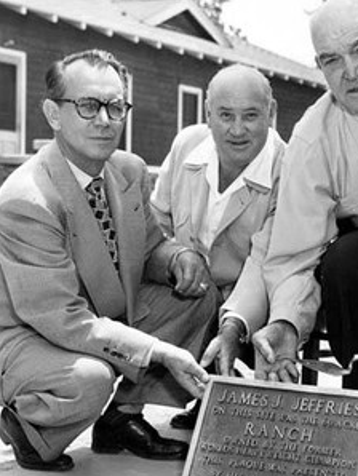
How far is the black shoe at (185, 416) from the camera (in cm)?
520.3
